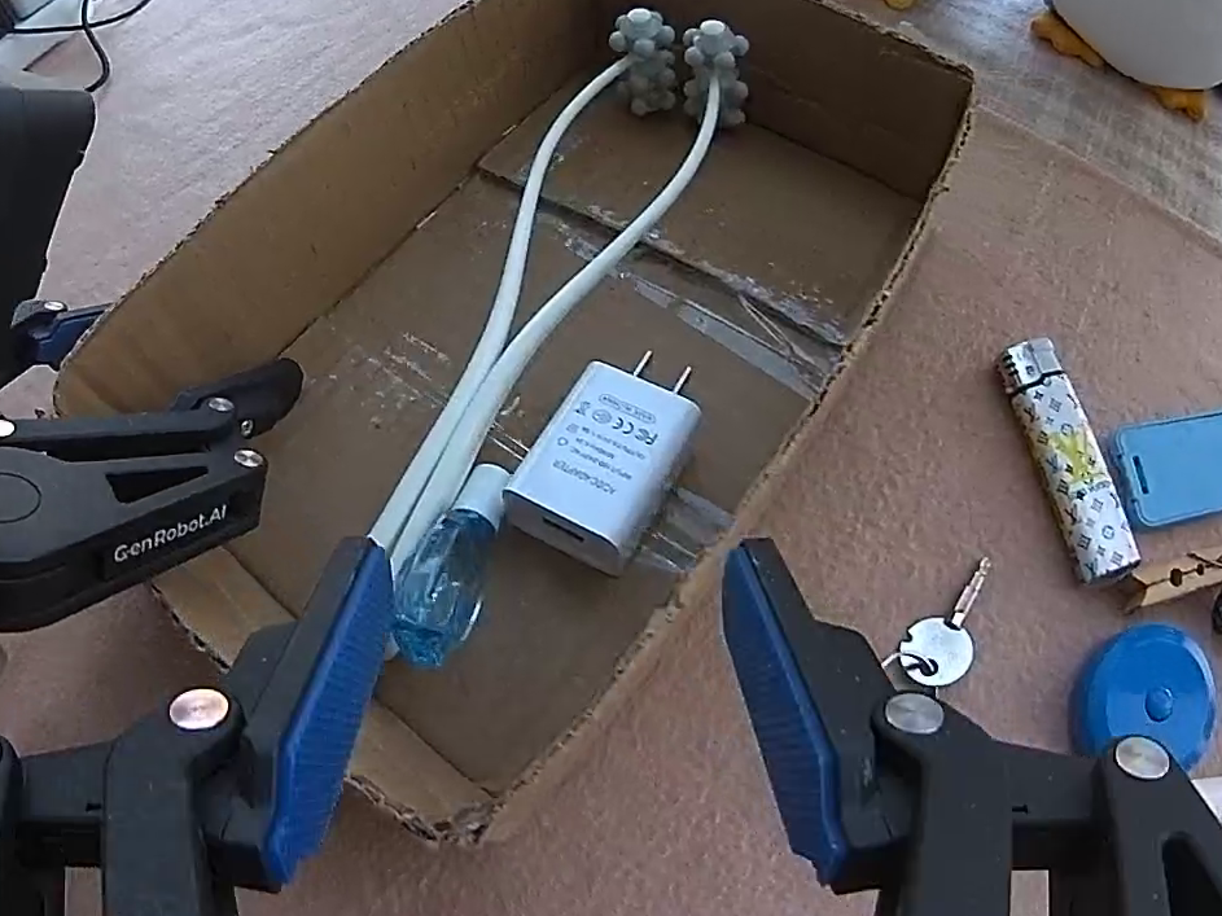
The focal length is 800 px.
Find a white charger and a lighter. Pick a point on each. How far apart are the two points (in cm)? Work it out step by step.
White charger: at (590, 482), depth ≈ 19.8 cm
Lighter: at (1043, 400), depth ≈ 21.7 cm
Gap in the image plane ≈ 14.5 cm
Depth gap = 21.7 − 19.8 = 1.9 cm
Straight-line distance = √(gap in the image plane² + depth gap²) = √(14.5² + 1.9²) = 14.6 cm
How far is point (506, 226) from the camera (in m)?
0.283
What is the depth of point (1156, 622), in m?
0.172
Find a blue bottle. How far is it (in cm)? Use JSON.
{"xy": [438, 594], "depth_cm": 18.6}
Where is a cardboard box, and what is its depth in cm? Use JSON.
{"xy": [359, 249], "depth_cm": 27.2}
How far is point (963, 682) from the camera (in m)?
0.186
